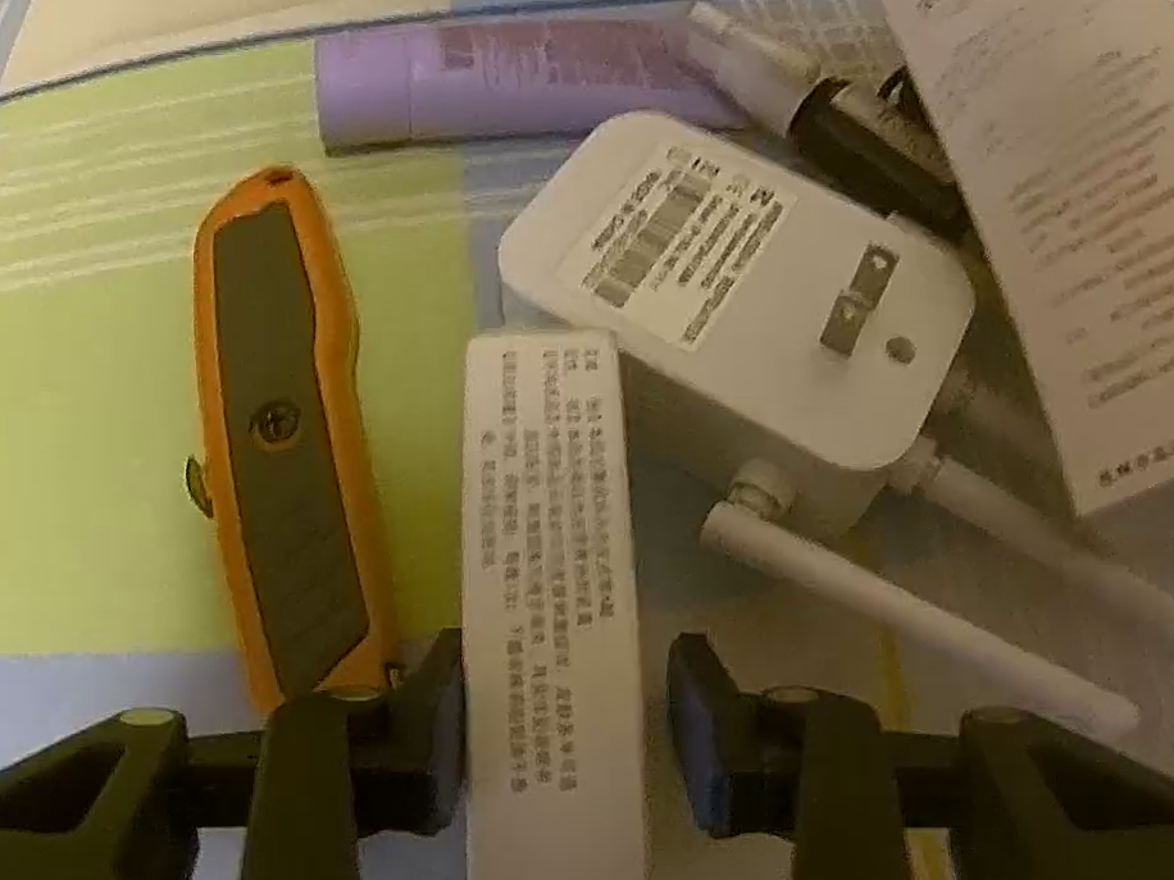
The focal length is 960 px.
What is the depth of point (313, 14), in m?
0.257
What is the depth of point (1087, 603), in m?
0.181
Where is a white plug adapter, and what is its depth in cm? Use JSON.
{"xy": [785, 325], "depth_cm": 17.2}
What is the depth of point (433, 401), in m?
0.203
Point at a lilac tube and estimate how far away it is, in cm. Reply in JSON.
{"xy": [436, 77], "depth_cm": 21.5}
